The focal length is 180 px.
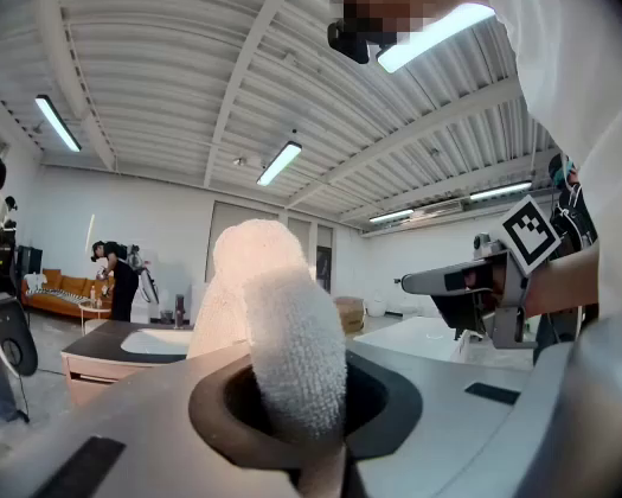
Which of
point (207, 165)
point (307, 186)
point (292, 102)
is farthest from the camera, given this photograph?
point (307, 186)

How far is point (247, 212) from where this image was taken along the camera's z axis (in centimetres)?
408.1

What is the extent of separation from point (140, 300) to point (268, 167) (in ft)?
10.637

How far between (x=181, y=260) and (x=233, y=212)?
5.131 ft

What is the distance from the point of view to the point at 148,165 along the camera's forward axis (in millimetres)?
2487

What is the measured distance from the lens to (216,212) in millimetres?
3608

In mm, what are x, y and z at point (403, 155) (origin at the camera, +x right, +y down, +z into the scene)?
(1516, -1504, 2558)

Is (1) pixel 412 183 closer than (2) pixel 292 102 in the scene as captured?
No

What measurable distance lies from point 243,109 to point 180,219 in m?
2.529

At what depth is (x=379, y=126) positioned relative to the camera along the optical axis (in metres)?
2.003

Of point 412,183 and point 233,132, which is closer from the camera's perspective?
point 233,132

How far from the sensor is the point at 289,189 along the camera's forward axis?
3950 millimetres

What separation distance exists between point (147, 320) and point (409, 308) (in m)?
5.853

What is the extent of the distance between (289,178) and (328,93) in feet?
6.657

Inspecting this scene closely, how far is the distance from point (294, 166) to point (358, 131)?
4.415 feet

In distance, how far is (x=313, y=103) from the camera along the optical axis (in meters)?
1.719

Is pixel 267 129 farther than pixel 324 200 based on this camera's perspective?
No

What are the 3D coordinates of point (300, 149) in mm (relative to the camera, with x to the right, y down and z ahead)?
(-124, -1263, 2098)

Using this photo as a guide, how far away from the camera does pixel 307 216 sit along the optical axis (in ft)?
16.651

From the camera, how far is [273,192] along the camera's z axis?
411.5cm

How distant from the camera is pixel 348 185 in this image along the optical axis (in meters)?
3.688

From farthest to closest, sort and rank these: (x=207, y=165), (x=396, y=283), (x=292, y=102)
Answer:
(x=396, y=283), (x=207, y=165), (x=292, y=102)

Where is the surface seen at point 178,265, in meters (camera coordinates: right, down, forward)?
(-2.626, 0.323, 3.009)
